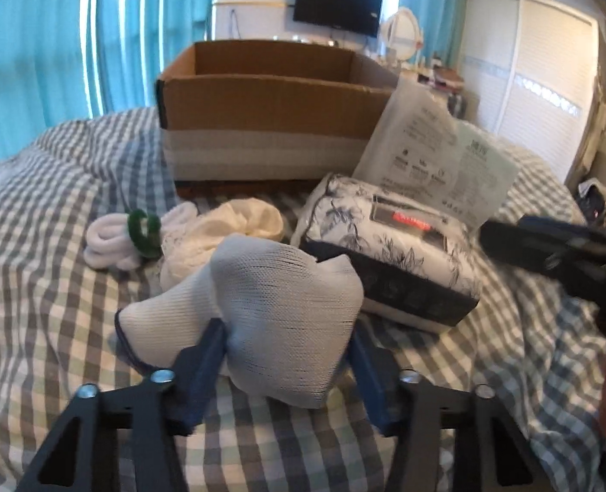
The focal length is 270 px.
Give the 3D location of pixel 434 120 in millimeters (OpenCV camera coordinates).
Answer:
(101, -96, 171)

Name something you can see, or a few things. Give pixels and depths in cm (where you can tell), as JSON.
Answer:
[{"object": "green ring", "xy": [144, 231]}, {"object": "cream cloth", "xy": [235, 226], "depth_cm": 15.4}, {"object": "white plastic packet", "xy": [439, 162], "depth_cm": 18.8}, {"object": "floral tissue pack", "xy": [391, 252], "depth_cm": 12.9}, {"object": "pale grey-white sock", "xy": [283, 309], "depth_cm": 9.5}, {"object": "white wardrobe", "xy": [538, 75]}]

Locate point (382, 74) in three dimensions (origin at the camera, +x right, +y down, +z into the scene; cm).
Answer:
(9.1, -19.1, 24.4)

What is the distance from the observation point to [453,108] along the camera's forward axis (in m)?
1.835

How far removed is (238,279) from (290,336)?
0.029 m

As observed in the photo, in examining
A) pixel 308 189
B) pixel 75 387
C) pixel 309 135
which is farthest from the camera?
pixel 308 189

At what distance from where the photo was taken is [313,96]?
16.3cm

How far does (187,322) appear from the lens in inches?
4.11

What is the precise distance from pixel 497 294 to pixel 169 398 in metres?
0.257

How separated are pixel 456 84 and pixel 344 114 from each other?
2.362 meters

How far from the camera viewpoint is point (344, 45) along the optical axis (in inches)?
64.50

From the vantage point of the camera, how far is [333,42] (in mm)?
1438

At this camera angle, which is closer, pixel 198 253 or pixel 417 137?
pixel 198 253

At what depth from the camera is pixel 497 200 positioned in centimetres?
19.8

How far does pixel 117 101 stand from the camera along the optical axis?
1412 millimetres

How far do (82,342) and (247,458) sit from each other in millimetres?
104

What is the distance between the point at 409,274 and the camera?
12.7cm

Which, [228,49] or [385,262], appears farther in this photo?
[228,49]
